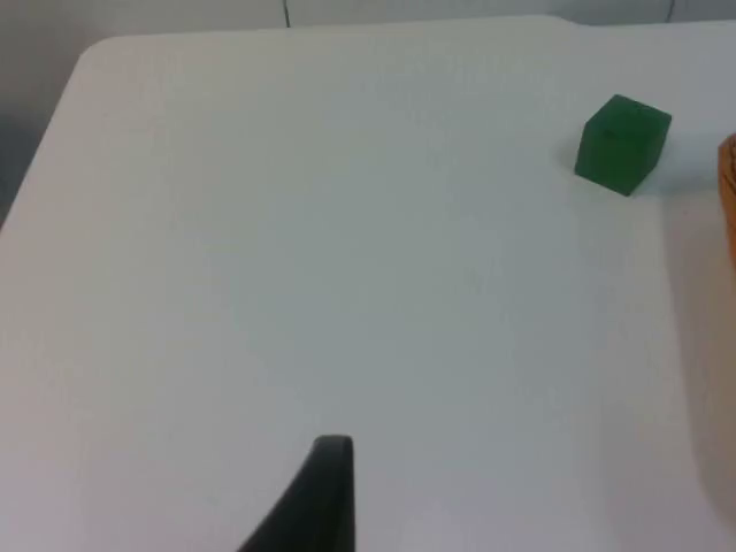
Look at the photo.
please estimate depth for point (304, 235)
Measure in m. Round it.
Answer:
Approx. 0.55 metres
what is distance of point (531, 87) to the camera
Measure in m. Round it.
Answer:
Approx. 0.67 metres
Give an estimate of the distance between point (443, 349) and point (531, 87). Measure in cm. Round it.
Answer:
Approx. 31 centimetres
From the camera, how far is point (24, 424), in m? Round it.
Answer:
Approx. 0.46 metres
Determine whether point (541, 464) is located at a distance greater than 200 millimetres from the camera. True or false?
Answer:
True
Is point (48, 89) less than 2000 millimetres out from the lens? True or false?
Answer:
True
